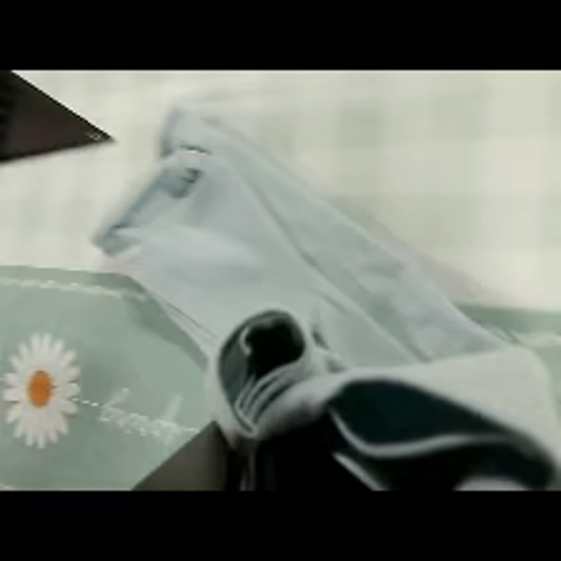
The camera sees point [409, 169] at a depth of 45 centimeters.
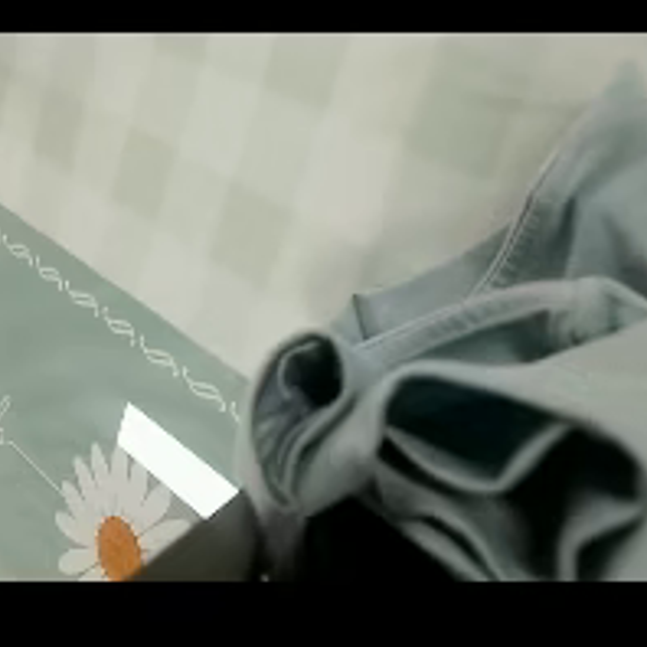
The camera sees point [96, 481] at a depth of 44 centimeters.
